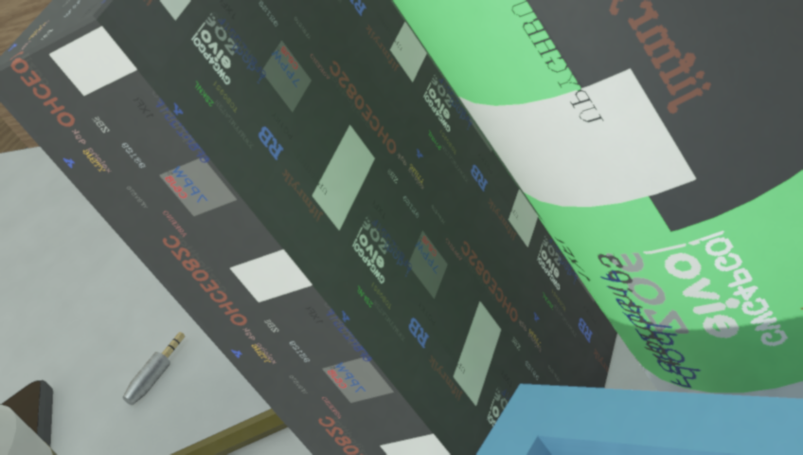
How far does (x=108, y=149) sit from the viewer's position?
261mm

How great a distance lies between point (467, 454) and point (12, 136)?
399.3 centimetres

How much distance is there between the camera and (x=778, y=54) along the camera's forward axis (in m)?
0.230

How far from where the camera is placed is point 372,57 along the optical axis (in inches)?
12.31

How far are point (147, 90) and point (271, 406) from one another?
8.9 cm

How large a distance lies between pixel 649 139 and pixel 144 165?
10.1 centimetres

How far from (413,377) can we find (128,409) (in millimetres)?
270

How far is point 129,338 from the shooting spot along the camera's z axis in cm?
58.6

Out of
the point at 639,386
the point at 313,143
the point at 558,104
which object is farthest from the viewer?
the point at 639,386

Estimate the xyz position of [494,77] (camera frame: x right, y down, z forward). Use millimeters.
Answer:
(18, -28, 242)

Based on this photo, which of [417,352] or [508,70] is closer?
[508,70]

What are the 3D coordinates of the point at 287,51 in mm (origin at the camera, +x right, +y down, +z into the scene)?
(-25, -39, 285)

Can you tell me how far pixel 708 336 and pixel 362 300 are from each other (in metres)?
0.075

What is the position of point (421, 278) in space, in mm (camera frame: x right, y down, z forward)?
(5, 12, 304)

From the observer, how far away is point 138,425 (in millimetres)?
514

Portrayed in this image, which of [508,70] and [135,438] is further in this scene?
[135,438]

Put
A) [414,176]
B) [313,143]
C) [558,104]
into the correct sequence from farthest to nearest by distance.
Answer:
1. [414,176]
2. [313,143]
3. [558,104]

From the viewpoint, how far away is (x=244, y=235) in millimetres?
266

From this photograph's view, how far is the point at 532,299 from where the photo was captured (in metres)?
0.344

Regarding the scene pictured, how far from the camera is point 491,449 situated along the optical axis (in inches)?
9.74

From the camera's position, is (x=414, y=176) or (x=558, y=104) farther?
(x=414, y=176)

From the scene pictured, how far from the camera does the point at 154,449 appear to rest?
49.1 centimetres

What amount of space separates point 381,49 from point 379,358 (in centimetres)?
8.1
